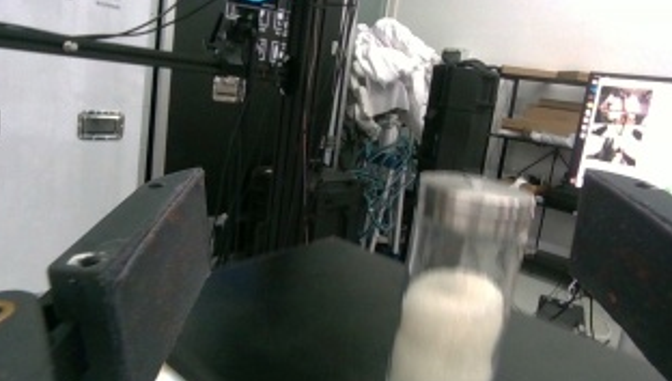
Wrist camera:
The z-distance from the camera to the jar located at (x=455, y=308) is 19 cm.
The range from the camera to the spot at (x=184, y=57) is 109 cm.
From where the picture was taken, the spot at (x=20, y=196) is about 157 cm away.
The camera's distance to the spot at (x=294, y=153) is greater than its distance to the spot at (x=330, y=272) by 102 cm.
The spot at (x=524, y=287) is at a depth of 253 cm.
